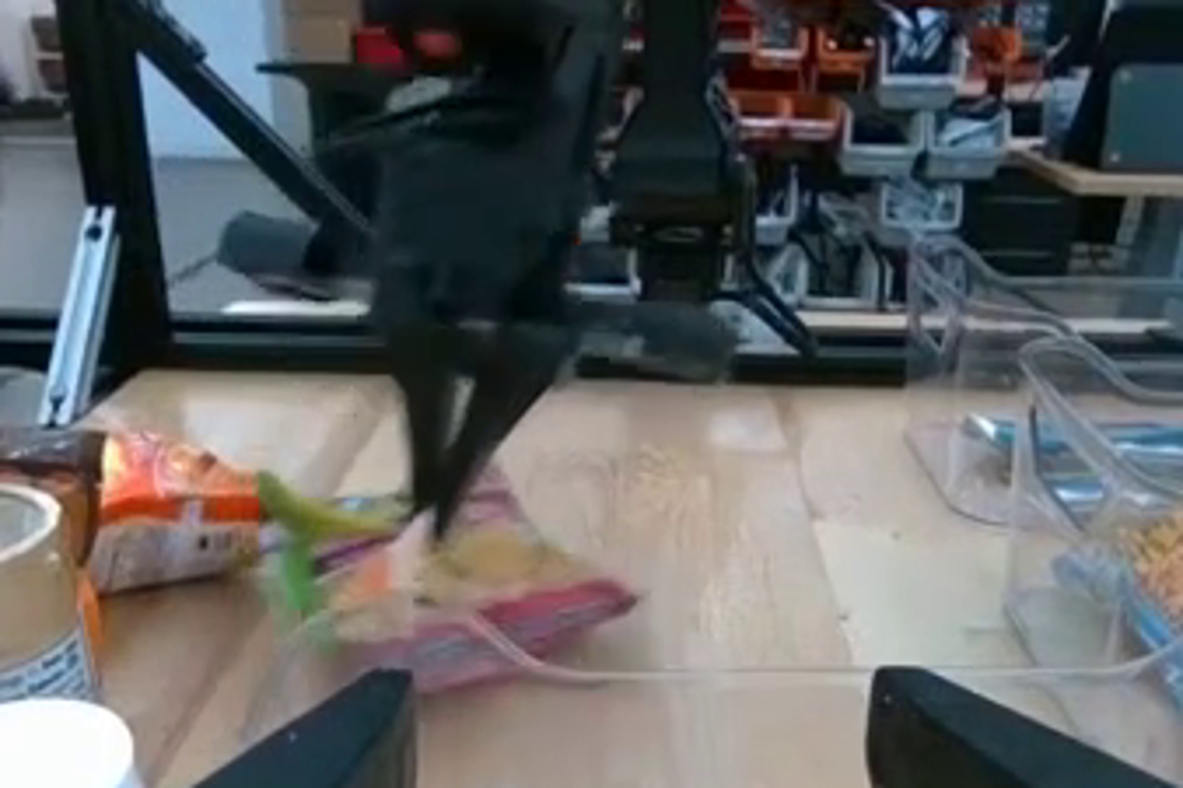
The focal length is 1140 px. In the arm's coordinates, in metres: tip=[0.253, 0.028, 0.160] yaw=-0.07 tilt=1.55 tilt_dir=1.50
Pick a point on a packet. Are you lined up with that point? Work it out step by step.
Packet: pixel (162, 509)
Going straight down, the gripper lands: below the image
Offset right in the image ≈ -0.154 m
Offset up in the image ≈ 0.315 m
Image right, in the arm's axes = (cos(yaw), sin(yaw)) = (cos(-0.07), sin(-0.07)) = (0.998, -0.070)
Image up, in the arm's axes = (-sin(yaw), cos(yaw)) = (0.070, 0.998)
Move = offset right · image right + offset up · image up = -0.154 · (0.998, -0.070) + 0.315 · (0.070, 0.998) = (-0.132, 0.325) m
Goal = tip + move = (0.253, 0.028) + (-0.132, 0.325) = (0.121, 0.353) m
Distance to move = √((-0.132)² + 0.325²) = 0.351 m
Lined up (within 0.02 m)? 0.351 ≥ 0.02, so no
